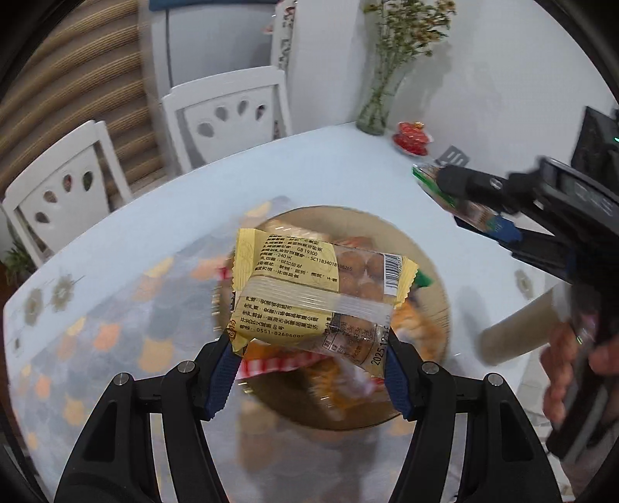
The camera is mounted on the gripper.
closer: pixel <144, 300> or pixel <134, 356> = Pixel <134, 356>.
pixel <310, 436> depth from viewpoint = 218 mm.
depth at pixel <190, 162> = 518 mm.
